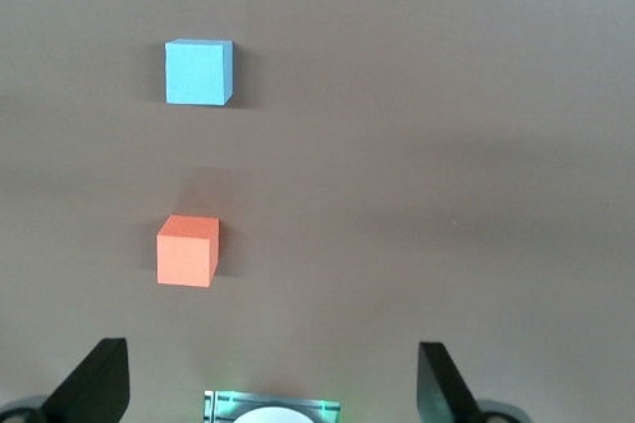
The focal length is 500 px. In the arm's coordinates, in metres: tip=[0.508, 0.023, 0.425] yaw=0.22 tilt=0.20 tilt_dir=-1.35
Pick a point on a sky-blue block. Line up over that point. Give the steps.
Sky-blue block: pixel (197, 64)
Where the gripper would land: (297, 110)
Offset right in the picture ≈ -0.097 m
Offset up in the picture ≈ 0.058 m
Picture right, in the arm's axes = (cos(yaw), sin(yaw)) = (cos(0.22), sin(0.22)) = (0.976, 0.218)
Picture up, in the arm's axes = (-sin(yaw), cos(yaw)) = (-0.218, 0.976)
Move = offset right * picture right + offset up * picture up = -0.097 * (0.976, 0.218) + 0.058 * (-0.218, 0.976) = (-0.107, 0.035) m
Target = tip + move = (0.508, 0.023) + (-0.107, 0.035) = (0.401, 0.058) m
Length of the move = sqrt((-0.107)^2 + 0.035^2) = 0.113 m
Lined up already (within 0.02 m)? 0.113 >= 0.02, so no
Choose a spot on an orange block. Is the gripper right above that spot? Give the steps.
Orange block: pixel (186, 240)
Where the gripper would land: (297, 110)
Offset right in the picture ≈ -0.128 m
Offset up in the picture ≈ -0.140 m
Picture right, in the arm's axes = (cos(yaw), sin(yaw)) = (cos(0.22), sin(0.22)) = (0.976, 0.218)
Picture up, in the arm's axes = (-sin(yaw), cos(yaw)) = (-0.218, 0.976)
Move = offset right * picture right + offset up * picture up = -0.128 * (0.976, 0.218) + (-0.140) * (-0.218, 0.976) = (-0.094, -0.165) m
Target = tip + move = (0.508, 0.023) + (-0.094, -0.165) = (0.414, -0.142) m
Length of the move = sqrt((-0.094)^2 + (-0.165)^2) = 0.190 m
Lined up (within 0.02 m)? 0.190 >= 0.02, so no
